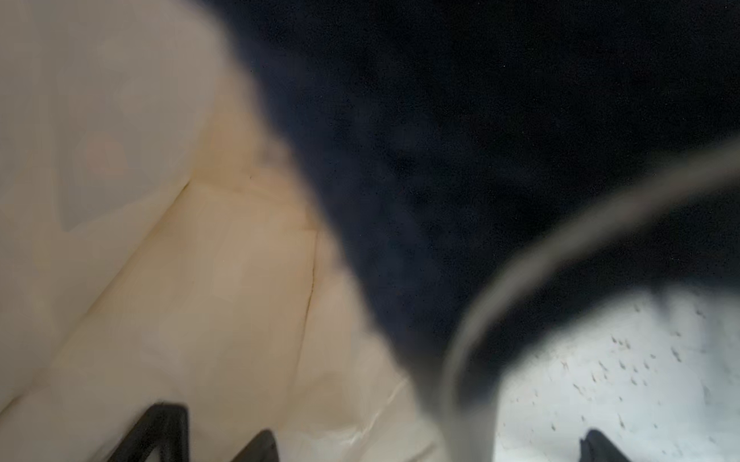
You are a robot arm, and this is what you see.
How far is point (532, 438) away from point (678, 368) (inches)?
3.4 in
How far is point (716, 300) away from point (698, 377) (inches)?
1.1 in
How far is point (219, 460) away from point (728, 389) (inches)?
8.2 in
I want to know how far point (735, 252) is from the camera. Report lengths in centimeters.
10.5 cm
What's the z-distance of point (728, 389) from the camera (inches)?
4.3 in
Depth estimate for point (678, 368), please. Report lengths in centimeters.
12.2 cm
